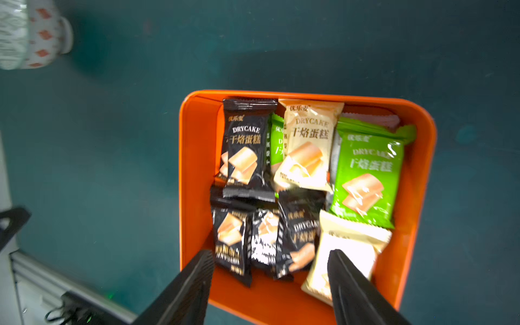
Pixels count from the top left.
Input: What would you say the width of the black packet located at x=300, y=202 is? A rough figure will do.
Output: Around 37 millimeters, I'd say.
Input: Along its longest axis, how long is the black packet located at x=300, y=202? A rough figure will do.
Output: Roughly 75 millimeters.
Input: Can you tell how far the storage box is from the camera? A rough figure will do.
Output: Roughly 188 millimeters from the viewpoint.
